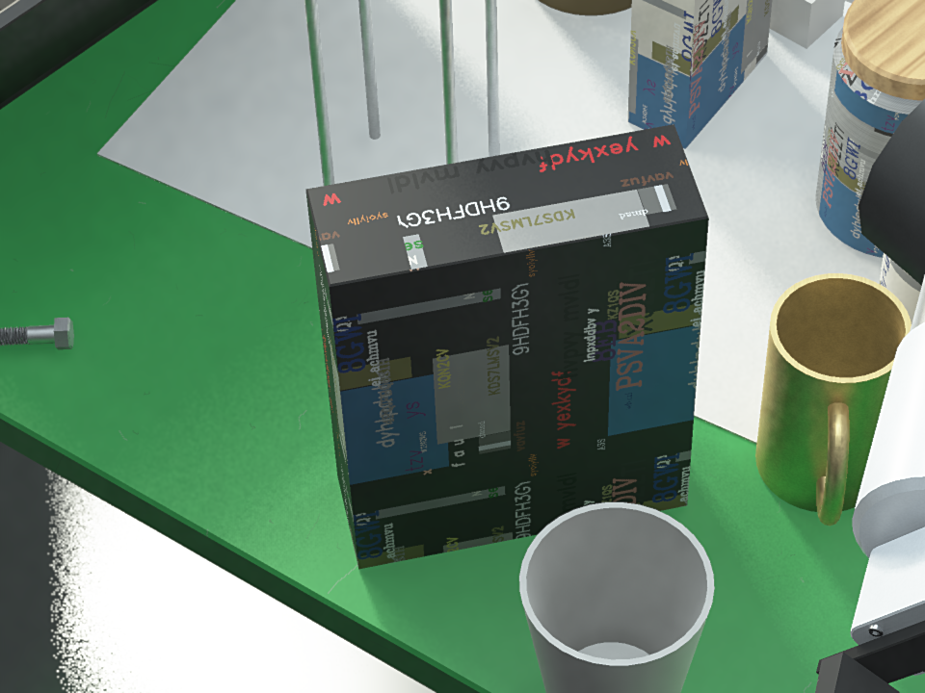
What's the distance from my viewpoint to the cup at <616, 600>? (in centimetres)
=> 118.7
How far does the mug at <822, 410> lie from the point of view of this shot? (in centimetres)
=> 119.1
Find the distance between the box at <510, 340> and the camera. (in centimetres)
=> 112.7
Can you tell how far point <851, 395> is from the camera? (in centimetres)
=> 118.0
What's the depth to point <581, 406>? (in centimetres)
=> 117.7
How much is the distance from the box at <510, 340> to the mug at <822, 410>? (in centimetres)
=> 16.5
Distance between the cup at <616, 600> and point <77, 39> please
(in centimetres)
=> 47.5
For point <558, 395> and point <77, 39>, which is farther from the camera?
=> point <77, 39>
